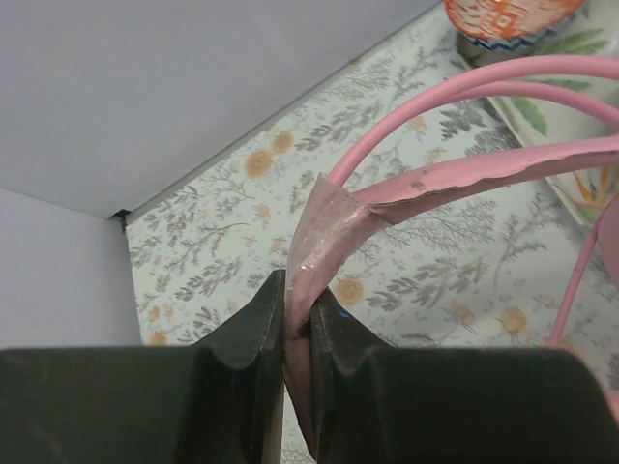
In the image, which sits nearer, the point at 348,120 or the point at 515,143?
the point at 515,143

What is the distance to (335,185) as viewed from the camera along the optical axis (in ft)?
0.388

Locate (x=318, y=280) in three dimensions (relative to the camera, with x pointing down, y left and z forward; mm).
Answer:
(13, -5, 109)

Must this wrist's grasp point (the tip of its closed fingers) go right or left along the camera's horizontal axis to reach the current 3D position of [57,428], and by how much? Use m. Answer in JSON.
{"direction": "left", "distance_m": 0.018}

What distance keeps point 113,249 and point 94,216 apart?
0.197 ft

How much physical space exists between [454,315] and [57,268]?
1.562 ft

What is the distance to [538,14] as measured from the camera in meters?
0.341

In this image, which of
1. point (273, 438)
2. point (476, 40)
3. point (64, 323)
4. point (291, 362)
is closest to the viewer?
point (273, 438)

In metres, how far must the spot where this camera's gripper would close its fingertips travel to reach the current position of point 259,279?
0.284

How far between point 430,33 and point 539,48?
0.112m

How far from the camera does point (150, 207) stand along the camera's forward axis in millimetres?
569

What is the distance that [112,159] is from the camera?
49.5 centimetres

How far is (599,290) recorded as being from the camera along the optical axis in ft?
0.922

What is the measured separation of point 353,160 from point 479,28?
33.1 centimetres

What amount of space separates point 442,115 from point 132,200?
17.78 inches

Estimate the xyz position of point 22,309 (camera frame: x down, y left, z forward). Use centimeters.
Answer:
(8.5, 31.8, 42.6)

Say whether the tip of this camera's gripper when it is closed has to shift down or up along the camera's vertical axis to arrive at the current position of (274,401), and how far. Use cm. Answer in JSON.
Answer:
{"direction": "down", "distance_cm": 2.0}

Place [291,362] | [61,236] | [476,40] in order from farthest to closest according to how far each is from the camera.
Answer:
1. [61,236]
2. [476,40]
3. [291,362]

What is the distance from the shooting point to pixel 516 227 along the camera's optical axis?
1.044ft

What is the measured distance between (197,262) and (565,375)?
0.473 metres

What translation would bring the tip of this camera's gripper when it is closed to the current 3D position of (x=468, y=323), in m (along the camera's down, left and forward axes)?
(0.056, -0.141, 0.167)

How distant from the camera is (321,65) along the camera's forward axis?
1.515 ft

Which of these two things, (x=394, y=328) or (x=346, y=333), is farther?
(x=394, y=328)

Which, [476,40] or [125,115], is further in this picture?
[125,115]

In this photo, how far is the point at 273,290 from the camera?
12.1 cm

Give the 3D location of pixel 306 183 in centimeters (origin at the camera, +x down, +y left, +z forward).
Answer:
(-5.9, -0.5, 43.2)

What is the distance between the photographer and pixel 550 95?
0.138 m
